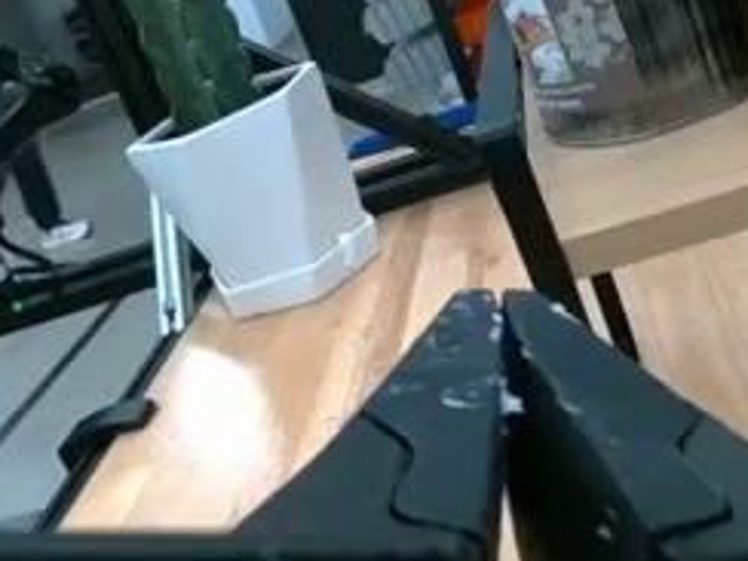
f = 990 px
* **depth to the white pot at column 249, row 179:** 25.9 inches
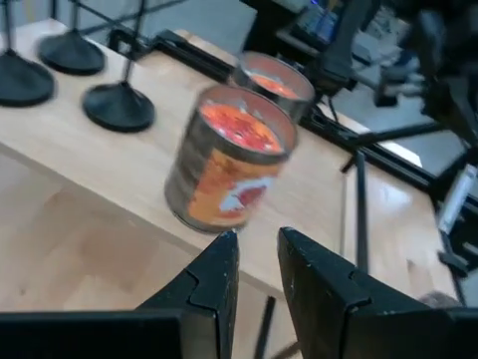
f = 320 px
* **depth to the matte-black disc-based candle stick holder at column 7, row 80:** 10.4 inches
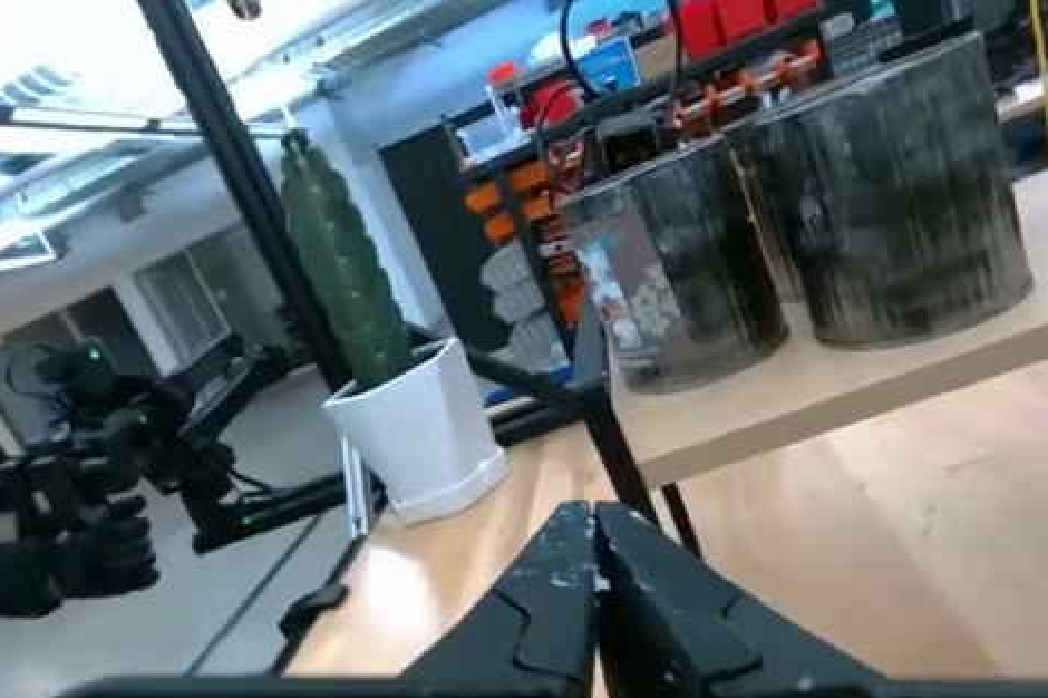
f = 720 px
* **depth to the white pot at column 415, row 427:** 25.9 inches
